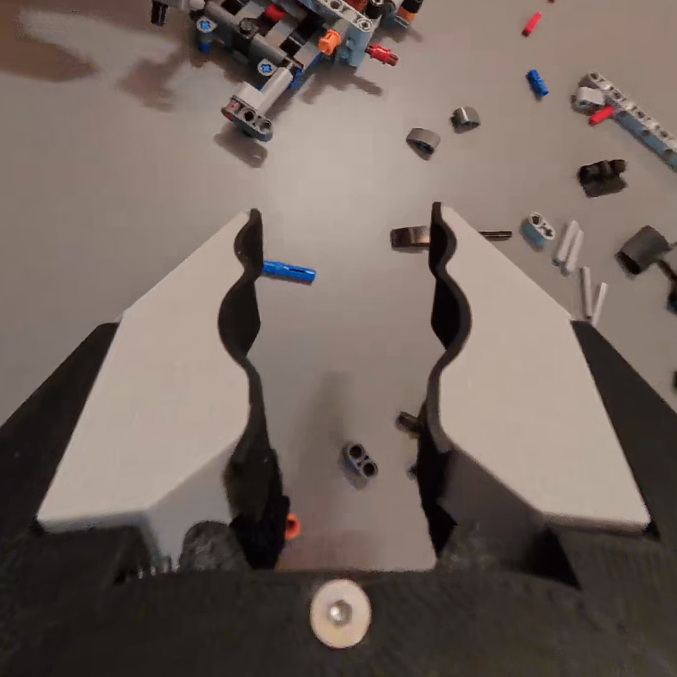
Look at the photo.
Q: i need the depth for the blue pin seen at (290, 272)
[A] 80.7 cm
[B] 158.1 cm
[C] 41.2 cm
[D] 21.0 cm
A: [D] 21.0 cm
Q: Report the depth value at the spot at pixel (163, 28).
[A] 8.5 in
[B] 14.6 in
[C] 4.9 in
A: [A] 8.5 in
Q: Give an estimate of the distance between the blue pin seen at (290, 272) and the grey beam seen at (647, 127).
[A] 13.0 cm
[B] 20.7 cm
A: [B] 20.7 cm
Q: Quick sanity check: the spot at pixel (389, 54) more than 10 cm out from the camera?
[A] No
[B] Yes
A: [B] Yes
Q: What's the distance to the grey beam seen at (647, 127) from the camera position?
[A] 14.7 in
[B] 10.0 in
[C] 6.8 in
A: [B] 10.0 in
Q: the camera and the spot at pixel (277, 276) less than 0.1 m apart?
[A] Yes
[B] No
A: [B] No
